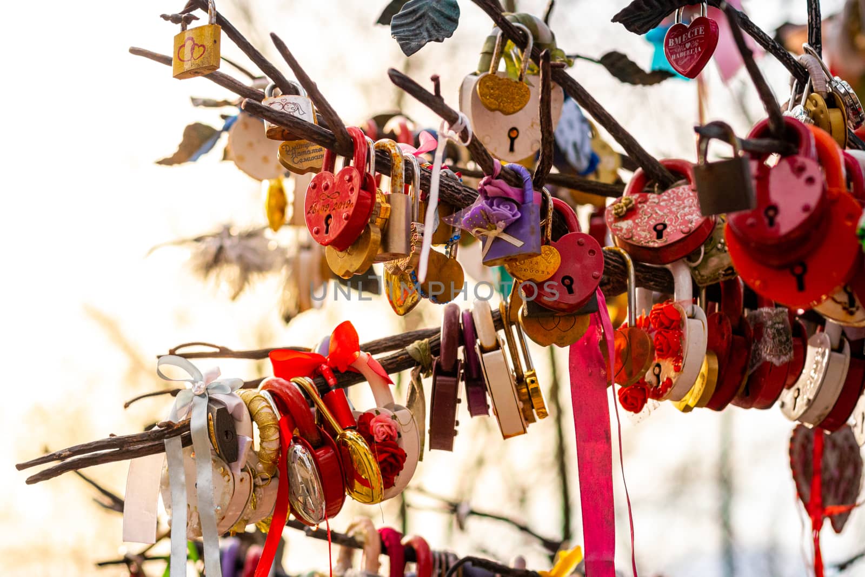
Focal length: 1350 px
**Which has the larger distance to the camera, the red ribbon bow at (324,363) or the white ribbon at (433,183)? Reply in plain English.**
Given the red ribbon bow at (324,363) and the white ribbon at (433,183), the farther one from the lens is the red ribbon bow.

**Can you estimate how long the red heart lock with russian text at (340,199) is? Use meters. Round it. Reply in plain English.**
Based on the photo, the length of the red heart lock with russian text at (340,199) is estimated at 0.08 m.

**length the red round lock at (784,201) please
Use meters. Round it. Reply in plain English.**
Taking its longest dimension, the red round lock at (784,201) measures about 0.08 m.

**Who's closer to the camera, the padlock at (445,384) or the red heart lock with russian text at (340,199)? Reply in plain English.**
Between the padlock at (445,384) and the red heart lock with russian text at (340,199), the one closer to the camera is the red heart lock with russian text.

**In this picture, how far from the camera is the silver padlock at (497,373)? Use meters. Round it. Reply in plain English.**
Looking through the camera, the silver padlock at (497,373) is about 0.98 m away.

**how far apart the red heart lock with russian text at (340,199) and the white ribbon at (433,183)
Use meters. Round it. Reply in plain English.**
The distance from the red heart lock with russian text at (340,199) to the white ribbon at (433,183) is 0.06 m.

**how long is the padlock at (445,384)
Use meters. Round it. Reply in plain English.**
The object referred to as the padlock at (445,384) is roughly 0.11 m long.

